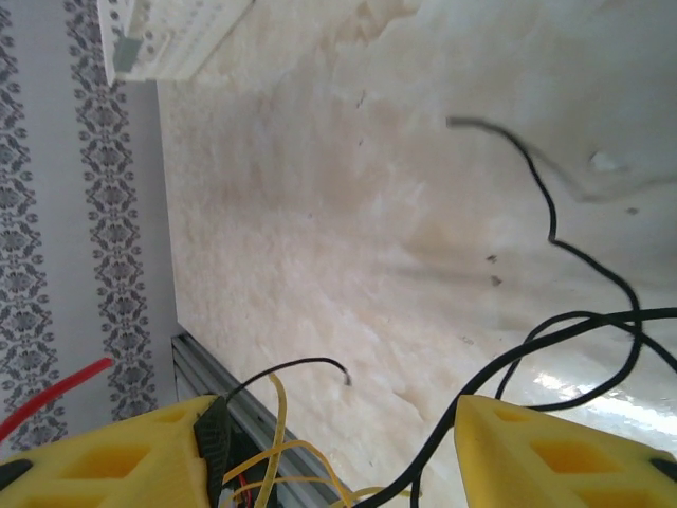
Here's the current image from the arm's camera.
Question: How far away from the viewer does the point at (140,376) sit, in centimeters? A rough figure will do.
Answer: About 69 centimeters.

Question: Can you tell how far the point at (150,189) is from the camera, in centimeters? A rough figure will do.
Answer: About 67 centimeters.

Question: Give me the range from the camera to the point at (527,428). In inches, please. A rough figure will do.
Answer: About 3 inches.

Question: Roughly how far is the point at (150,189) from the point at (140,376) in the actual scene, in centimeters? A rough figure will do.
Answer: About 31 centimeters.

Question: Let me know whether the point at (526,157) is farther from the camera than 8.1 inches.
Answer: No.

